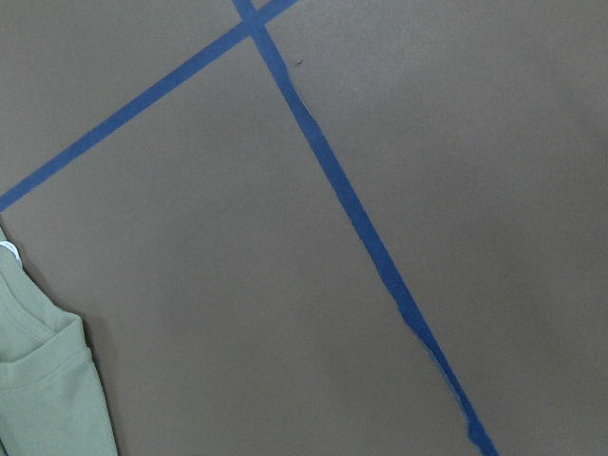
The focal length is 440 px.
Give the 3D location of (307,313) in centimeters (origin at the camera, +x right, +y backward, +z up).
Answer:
(0.1, -24.7, -4.9)

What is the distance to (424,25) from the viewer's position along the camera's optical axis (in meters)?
0.236

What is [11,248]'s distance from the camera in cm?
29.6

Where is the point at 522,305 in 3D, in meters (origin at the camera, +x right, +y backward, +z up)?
(0.108, -0.219, -0.039)

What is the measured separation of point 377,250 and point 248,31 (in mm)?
150

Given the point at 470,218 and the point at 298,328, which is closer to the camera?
the point at 470,218

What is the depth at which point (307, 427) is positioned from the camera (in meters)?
0.244

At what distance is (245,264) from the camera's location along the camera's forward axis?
257 mm

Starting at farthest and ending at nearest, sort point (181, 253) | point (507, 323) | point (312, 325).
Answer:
point (181, 253) → point (312, 325) → point (507, 323)

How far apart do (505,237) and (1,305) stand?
0.320 metres

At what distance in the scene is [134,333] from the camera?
274mm

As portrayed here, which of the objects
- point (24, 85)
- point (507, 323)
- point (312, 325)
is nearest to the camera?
point (507, 323)

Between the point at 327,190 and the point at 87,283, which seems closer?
the point at 327,190

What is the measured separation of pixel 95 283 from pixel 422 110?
0.739 ft

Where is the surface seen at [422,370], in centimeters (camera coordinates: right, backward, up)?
(6.1, -23.0, -7.5)

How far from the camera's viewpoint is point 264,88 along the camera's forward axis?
258 mm

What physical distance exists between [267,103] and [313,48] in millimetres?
40

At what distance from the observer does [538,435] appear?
0.703ft

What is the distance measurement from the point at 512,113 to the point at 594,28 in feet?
0.182

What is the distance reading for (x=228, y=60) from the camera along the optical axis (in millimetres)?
265

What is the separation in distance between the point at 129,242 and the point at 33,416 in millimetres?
136

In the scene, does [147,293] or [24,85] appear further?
[24,85]

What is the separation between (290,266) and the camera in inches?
9.85
